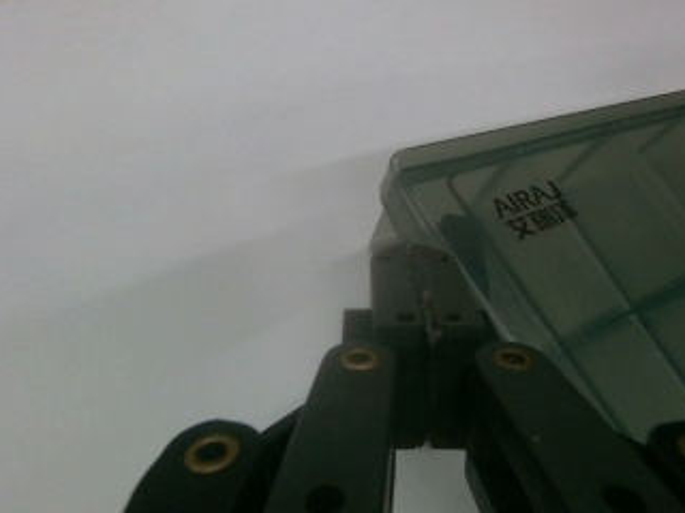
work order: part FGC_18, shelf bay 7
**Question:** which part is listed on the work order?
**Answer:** the part listed is FGC_18.

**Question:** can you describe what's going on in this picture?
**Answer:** a black gripper with brass-colored rings at its joints reaches in from the bottom of the view. its tips are by the corner of a clear, greenish plastic case with dividers and printed text, and the surface around it is plain and whitish.

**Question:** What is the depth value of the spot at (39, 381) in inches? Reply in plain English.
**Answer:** Its depth is about 5.2 in.

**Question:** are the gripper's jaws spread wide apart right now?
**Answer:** no, the two jaws are closed together.

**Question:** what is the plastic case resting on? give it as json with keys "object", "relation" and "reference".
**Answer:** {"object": "plastic case", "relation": "on", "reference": "white surface"}

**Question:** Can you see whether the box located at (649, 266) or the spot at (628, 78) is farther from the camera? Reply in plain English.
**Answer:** The spot at (628, 78) is further.

